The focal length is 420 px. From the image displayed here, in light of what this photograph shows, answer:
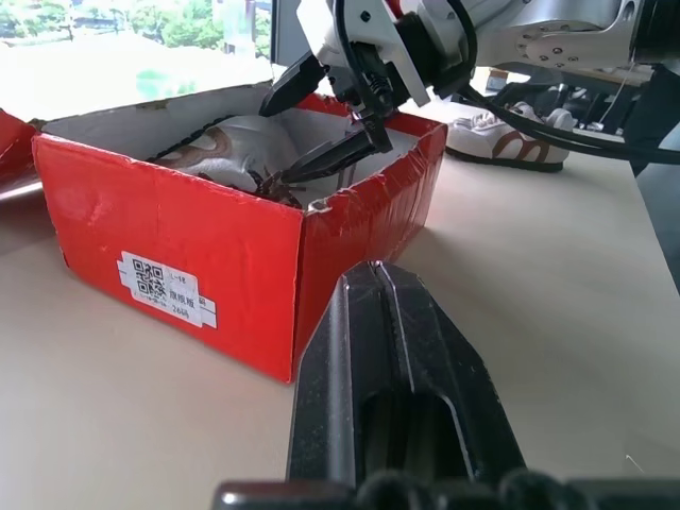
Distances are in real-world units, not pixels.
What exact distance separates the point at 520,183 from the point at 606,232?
10.6 centimetres

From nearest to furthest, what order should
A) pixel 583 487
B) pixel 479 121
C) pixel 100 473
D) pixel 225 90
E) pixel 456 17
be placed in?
pixel 583 487
pixel 100 473
pixel 456 17
pixel 225 90
pixel 479 121

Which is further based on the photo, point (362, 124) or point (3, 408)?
point (362, 124)

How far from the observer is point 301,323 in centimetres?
16.8

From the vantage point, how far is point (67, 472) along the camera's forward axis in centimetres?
14.1

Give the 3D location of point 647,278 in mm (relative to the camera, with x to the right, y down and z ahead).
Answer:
(226, 17, 306)

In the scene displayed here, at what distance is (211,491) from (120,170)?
129 millimetres

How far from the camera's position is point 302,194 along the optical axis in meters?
0.297

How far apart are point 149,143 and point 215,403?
0.159 metres

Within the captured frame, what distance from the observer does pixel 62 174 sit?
190 mm

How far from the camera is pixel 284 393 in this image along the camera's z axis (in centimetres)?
18.1

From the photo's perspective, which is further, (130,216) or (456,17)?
(456,17)

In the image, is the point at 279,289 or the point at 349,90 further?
the point at 349,90

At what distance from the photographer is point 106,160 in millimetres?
174

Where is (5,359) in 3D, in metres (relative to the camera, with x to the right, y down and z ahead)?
(-0.143, 0.045, 0.176)

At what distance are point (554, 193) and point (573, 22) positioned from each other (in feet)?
0.755

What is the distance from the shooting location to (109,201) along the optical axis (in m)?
0.183

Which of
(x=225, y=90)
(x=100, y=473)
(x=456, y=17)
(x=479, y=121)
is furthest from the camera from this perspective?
(x=479, y=121)

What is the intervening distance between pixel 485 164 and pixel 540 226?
5.97 inches

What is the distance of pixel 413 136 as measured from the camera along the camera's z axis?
0.300m

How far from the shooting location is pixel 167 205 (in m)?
0.168

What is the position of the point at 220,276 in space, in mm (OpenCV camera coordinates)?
(-49, 9, 171)

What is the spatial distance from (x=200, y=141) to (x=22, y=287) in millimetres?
124
